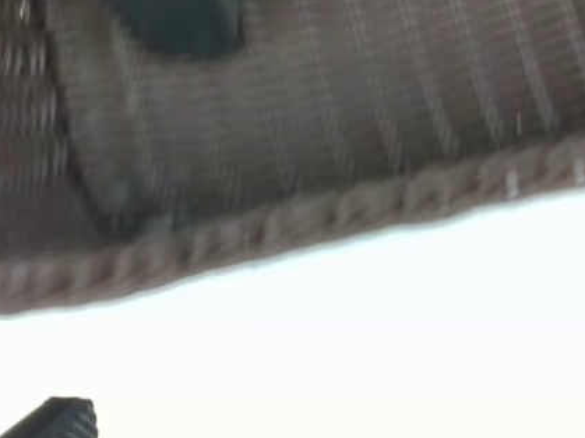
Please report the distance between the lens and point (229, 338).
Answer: 0.324 metres
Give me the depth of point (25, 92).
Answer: 0.312 metres
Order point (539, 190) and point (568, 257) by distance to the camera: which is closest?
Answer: point (539, 190)
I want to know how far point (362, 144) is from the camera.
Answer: 0.324 metres
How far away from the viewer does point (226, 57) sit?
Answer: 0.327 metres
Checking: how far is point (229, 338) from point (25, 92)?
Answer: 0.116 metres
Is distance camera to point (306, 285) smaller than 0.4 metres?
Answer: yep
